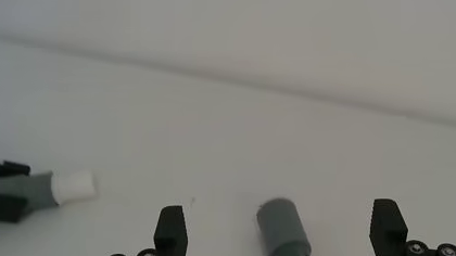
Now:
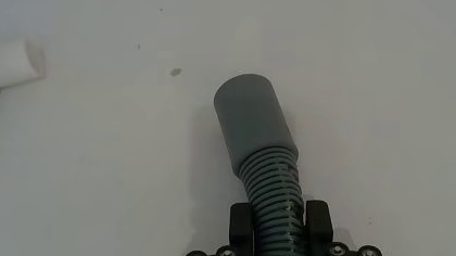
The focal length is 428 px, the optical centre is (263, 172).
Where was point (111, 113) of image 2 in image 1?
[145, 225]
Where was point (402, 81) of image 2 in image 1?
[347, 217]
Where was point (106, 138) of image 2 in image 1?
[141, 242]
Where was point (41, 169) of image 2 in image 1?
out of view
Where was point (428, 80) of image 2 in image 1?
[364, 218]
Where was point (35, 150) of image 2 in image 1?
[88, 246]
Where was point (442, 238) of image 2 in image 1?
out of view
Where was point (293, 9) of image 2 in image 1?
[276, 165]
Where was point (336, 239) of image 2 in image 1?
out of view
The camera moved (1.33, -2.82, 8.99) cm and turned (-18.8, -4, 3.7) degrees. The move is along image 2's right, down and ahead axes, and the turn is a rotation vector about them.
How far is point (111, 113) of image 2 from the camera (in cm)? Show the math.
Same point in image 1: (145, 225)
Lens distortion: small
With the camera's turn undone = (145, 225) rotated by (18.8, 4, -3.7) degrees = (175, 90)
Shift in x = 175 - 111 = 64 px
Pixels from centre = 175 - 263 = -88 px
Depth = (focal length * move right - pixels from centre * move ahead) / shift = (428 * 1.33 - (-88) * 8.99) / 64 = (569.24 - (-791.12)) / 64 = 1360.36 / 64 = 21.3 cm
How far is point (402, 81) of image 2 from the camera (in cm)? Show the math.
Same point in image 1: (347, 217)
Lens distortion: small
With the camera's turn undone = (347, 217) rotated by (18.8, 4, -3.7) degrees = (379, 68)
Shift in x = 379 - 402 = -23 px
Pixels from centre = 379 - 263 = 116 px
Depth = (focal length * move right - pixels from centre * move ahead) / shift = (428 * 1.33 - 116 * 8.99) / (-23) = (569.24 - 1042.84) / (-23) = -473.6 / (-23) = 20.6 cm
